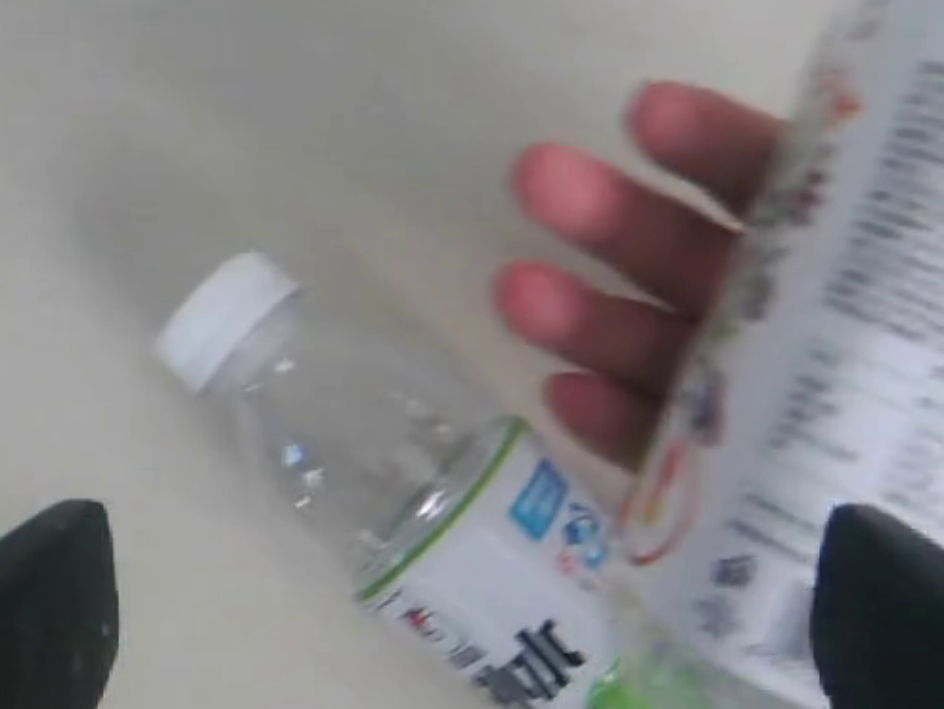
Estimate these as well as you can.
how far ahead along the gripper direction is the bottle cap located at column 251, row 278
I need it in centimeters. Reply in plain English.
The bottle cap located at column 251, row 278: 14.5 centimetres.
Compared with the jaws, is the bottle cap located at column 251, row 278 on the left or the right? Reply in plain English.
Easy: left.
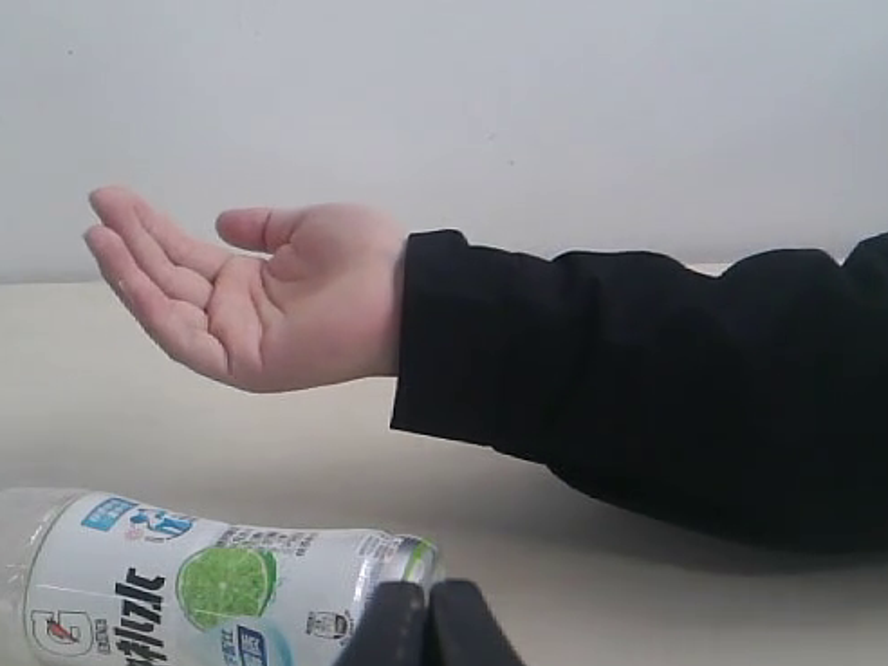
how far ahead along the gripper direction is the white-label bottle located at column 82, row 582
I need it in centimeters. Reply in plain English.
The white-label bottle located at column 82, row 582: 16.9 centimetres.
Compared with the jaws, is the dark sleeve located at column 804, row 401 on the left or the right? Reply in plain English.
Easy: right.
